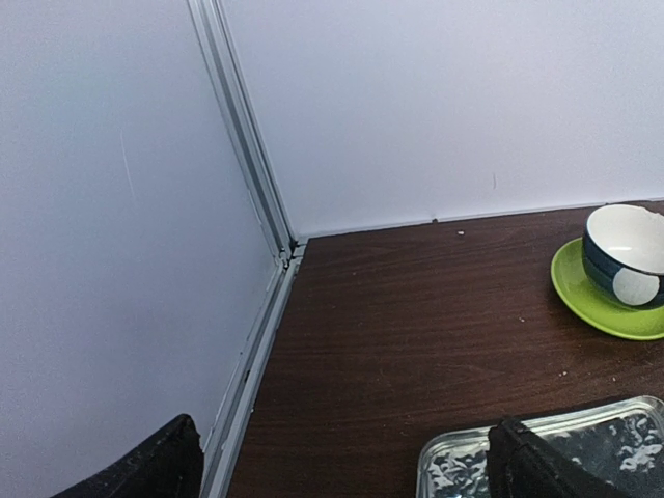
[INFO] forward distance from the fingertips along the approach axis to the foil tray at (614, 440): 4 centimeters
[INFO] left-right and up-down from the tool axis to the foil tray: 19 centimeters right, then 10 centimeters down
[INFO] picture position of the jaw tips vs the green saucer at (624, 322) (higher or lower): lower
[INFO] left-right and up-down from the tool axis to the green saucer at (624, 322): 24 centimeters right, then 6 centimeters down
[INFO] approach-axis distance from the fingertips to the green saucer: 13 centimeters
